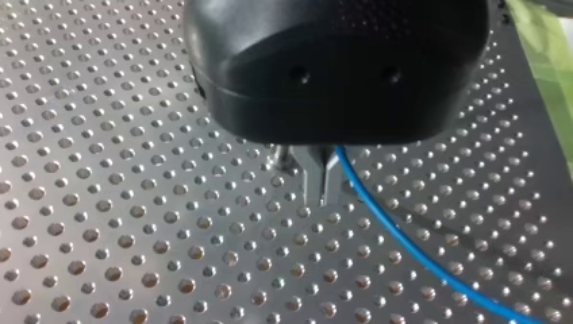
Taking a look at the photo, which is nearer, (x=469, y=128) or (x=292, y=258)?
(x=292, y=258)

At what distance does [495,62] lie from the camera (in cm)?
39.1

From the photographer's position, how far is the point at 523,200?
30.2 cm

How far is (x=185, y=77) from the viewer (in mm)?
321

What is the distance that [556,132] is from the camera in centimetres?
34.9

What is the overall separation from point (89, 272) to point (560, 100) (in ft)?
1.325

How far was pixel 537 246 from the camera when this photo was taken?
0.281 metres

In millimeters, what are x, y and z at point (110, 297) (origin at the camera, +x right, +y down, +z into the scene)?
(-97, 66, 220)

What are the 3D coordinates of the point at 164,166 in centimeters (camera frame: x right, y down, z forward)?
(-8.4, -0.5, 27.1)

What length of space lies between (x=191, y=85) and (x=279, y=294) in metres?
0.174

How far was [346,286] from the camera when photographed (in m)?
0.244

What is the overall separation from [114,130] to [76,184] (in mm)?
47

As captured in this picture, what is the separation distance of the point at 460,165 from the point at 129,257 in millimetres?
240

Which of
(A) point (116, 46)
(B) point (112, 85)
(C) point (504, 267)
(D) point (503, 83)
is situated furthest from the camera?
(D) point (503, 83)

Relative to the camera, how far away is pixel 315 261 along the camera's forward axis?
251mm

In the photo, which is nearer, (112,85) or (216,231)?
(216,231)

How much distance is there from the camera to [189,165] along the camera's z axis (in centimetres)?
27.7

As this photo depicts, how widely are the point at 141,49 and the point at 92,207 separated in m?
0.146

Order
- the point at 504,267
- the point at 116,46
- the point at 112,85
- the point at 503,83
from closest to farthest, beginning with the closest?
the point at 504,267, the point at 112,85, the point at 116,46, the point at 503,83

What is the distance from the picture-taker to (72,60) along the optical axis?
312 mm

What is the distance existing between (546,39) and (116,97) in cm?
41.8

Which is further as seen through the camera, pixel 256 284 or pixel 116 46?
pixel 116 46

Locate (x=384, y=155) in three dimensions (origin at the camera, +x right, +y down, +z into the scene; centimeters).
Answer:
(6.9, -1.4, 30.5)
